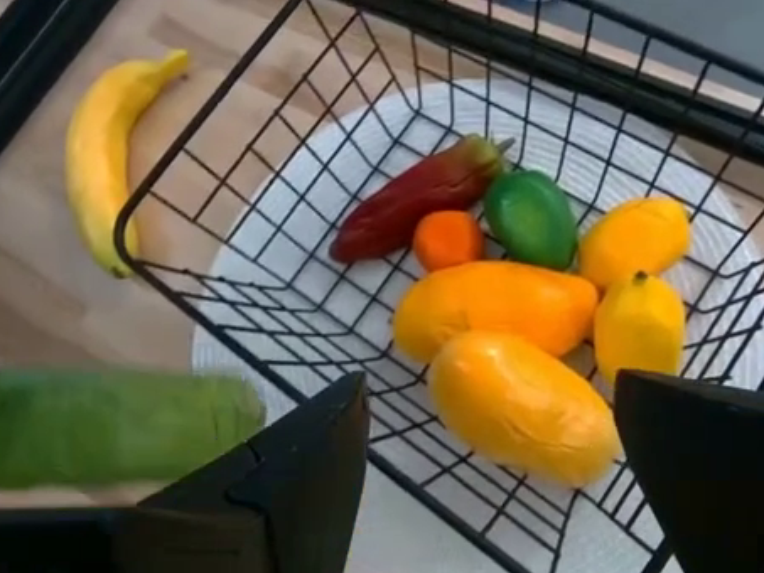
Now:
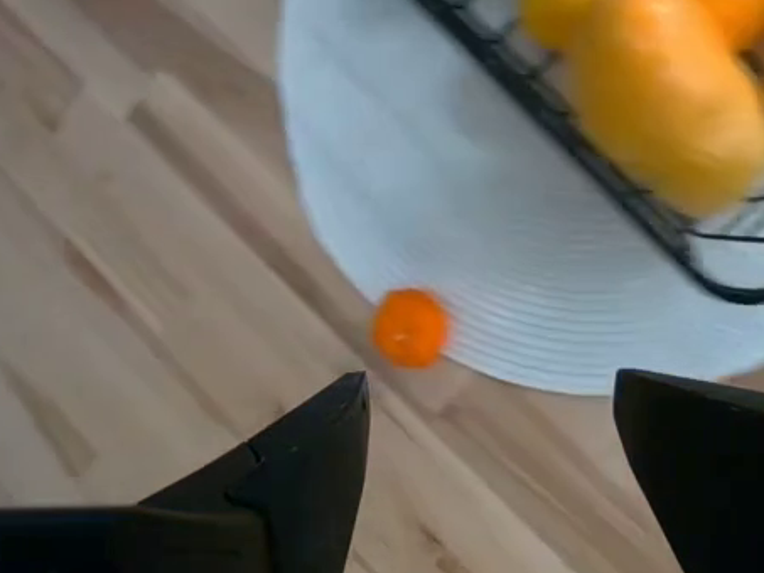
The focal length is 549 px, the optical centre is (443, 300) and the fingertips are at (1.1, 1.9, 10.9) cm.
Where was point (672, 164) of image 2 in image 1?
[540, 456]
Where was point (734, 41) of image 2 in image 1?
[554, 354]
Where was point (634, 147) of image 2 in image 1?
[507, 446]
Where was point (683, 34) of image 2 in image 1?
[514, 366]
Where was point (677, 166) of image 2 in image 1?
[544, 457]
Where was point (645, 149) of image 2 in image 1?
[515, 446]
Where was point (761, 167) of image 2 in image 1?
[615, 442]
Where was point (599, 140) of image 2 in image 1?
[474, 448]
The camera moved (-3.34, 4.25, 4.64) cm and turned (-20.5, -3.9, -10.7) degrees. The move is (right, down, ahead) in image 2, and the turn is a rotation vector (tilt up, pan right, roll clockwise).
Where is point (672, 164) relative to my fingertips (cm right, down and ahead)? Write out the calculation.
In image 1: (540, 456)
Lens distortion: small
With the camera's turn undone = (540, 456) rotated by (20.5, 3.9, 10.7) degrees = (563, 275)
Parallax in y = 275 - 164 = 111 px
Pixels from centre = 275 - 300 = -25 px
Depth = (focal length · move down - pixels from centre · move ahead) / parallax = (549 · 4.25 - (-25) · 4.64) / 111 = (2333.25 - (-116)) / 111 = 2449.25 / 111 = 22.1 cm
Right of the camera = (x - centre x) · depth / focal length = (672 - 443) · 22.1 / 549 = 9.2 cm
Down from the camera = (y - centre y) · depth / focal length = (164 - 300) · 22.1 / 549 = -5.5 cm
From the fingertips = (right, down, depth) - fingertips = (9.2, -5.5, 22.1) - (1.1, 1.9, 10.9) = (8.1, -7.4, 11.2) cm
Between the fingers? no
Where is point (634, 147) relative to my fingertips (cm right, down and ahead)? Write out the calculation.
In image 1: (507, 446)
Lens distortion: small
With the camera's turn undone = (507, 446) rotated by (20.5, 3.9, 10.7) degrees = (533, 260)
Parallax in y = 260 - 147 = 113 px
Pixels from centre = 260 - 300 = -40 px
Depth = (focal length · move down - pixels from centre · move ahead) / parallax = (549 · 4.25 - (-40) · 4.64) / 113 = (2333.25 - (-185.6)) / 113 = 2518.85 / 113 = 22.3 cm
Right of the camera = (x - centre x) · depth / focal length = (634 - 443) · 22.3 / 549 = 7.8 cm
Down from the camera = (y - centre y) · depth / focal length = (147 - 300) · 22.3 / 549 = -6.2 cm
From the fingertips = (right, down, depth) - fingertips = (7.8, -6.2, 22.3) - (1.1, 1.9, 10.9) = (6.7, -8.1, 11.4) cm
Between the fingers? no
